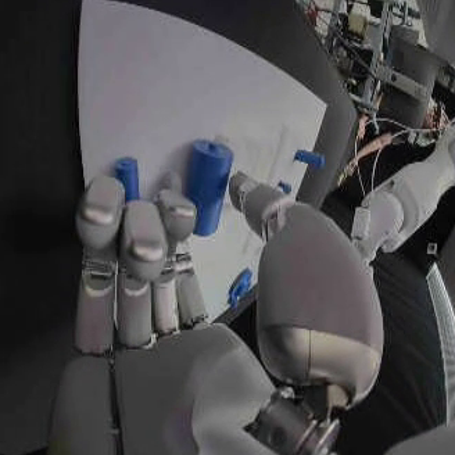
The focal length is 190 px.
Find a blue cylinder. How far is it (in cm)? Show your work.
Position in the image: (208, 169)
Opposite edges: (188, 184), (225, 192)
Size in the image = sqrt((225 - 188)^2 + (192 - 184)^2) = 38 px
Physical size: about 3.0 cm
Depth = focal length * physical size / size in the image = 190 * 3.0 / 38 = 15.0 cm
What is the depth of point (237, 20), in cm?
11.5
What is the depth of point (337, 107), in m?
0.36
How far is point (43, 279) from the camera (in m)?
0.11
